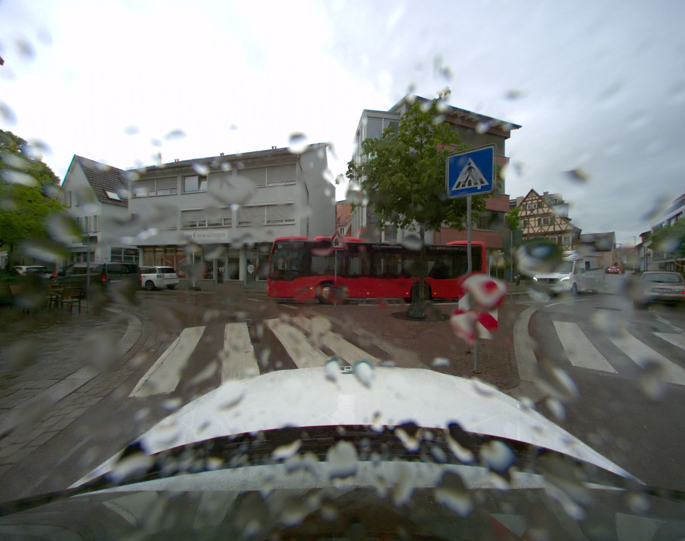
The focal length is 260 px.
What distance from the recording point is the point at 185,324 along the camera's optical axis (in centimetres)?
725

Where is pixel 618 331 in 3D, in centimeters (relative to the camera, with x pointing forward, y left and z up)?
(621, -658, -149)

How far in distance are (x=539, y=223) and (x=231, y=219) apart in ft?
137

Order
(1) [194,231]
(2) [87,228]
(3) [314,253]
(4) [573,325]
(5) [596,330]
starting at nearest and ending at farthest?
(5) [596,330] < (4) [573,325] < (3) [314,253] < (1) [194,231] < (2) [87,228]

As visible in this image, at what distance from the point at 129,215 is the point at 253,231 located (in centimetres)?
1174

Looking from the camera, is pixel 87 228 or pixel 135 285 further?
pixel 87 228

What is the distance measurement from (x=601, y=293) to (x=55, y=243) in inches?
1186

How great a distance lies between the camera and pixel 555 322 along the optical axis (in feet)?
23.7

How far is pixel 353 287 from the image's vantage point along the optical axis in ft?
38.6

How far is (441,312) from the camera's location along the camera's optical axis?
3.85 metres

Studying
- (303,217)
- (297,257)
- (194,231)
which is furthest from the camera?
(194,231)

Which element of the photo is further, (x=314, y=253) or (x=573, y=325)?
(x=314, y=253)

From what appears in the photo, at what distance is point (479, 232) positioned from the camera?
63.6 ft

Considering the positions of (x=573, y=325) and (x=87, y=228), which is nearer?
(x=573, y=325)

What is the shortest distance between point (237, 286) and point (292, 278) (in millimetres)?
10164

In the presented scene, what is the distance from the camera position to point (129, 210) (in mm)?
21053

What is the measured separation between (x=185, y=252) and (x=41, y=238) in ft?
34.0

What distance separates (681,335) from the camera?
5.86 metres

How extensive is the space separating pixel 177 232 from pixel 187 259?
221 centimetres

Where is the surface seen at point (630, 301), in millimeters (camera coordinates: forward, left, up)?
(12243, -13547, -1532)

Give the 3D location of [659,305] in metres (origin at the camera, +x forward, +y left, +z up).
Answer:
(12.13, -14.79, -1.71)

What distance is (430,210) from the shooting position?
753 centimetres

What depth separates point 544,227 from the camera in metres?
37.4
